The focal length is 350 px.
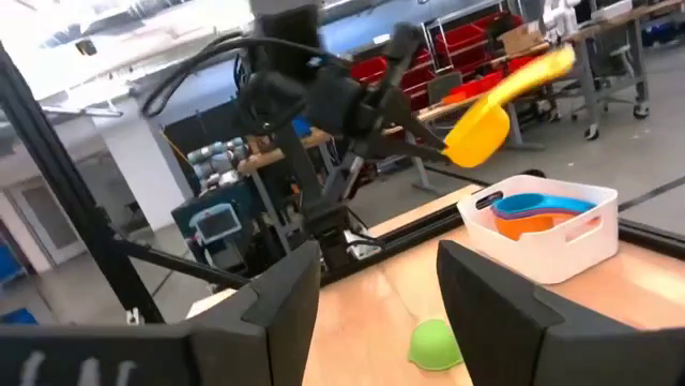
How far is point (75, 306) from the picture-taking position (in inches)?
143.74

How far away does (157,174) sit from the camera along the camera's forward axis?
180.58 inches

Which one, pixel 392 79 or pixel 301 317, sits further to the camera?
pixel 392 79

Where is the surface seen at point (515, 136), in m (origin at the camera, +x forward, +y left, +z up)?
(3.487, -1.729, 0.588)

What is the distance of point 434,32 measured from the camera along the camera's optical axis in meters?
4.05

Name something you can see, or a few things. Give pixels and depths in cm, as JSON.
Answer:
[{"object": "light blue cup", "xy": [542, 204], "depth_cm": 49.4}, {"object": "basket", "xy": [557, 232], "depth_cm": 40.5}]

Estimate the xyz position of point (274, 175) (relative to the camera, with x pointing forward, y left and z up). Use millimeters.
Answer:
(2836, 565, 161)

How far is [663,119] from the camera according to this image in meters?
2.92

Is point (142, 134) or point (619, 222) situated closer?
point (619, 222)

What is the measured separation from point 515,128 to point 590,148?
0.71 m

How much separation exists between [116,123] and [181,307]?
300.9 cm

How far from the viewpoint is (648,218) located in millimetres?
1782

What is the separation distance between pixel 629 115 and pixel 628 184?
5.484ft

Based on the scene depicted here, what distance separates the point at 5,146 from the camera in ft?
13.63

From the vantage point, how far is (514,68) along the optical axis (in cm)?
319.7

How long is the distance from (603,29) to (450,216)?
3184mm

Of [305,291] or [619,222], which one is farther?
[619,222]

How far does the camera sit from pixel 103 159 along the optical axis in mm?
4563
